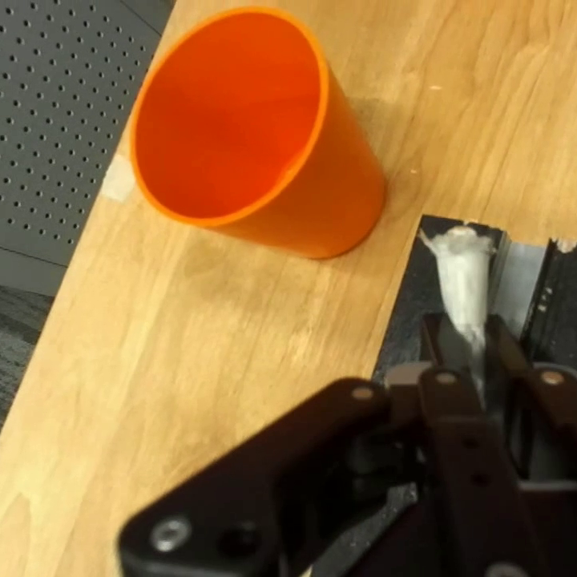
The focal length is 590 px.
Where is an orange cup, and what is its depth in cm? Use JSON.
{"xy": [256, 167], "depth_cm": 26.0}
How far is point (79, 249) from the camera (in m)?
0.322
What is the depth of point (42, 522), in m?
0.293
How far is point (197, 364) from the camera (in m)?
0.278
